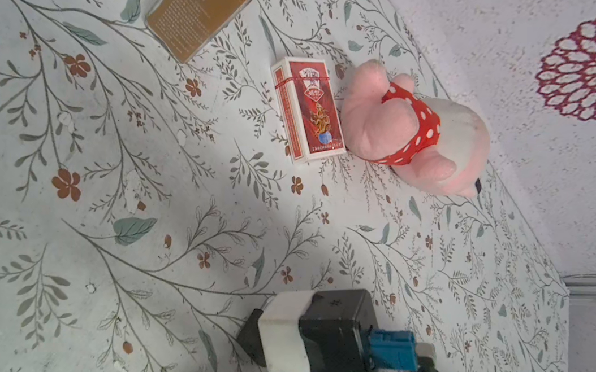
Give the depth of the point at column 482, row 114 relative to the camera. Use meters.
0.725
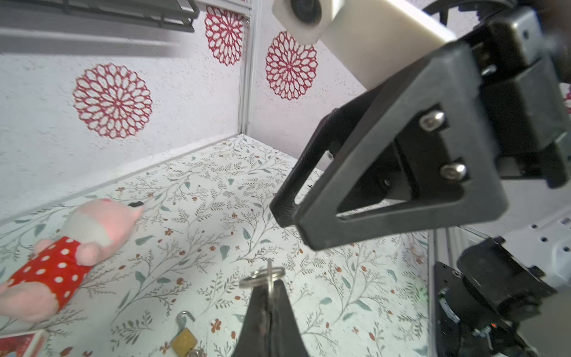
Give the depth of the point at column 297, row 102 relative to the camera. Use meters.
0.733
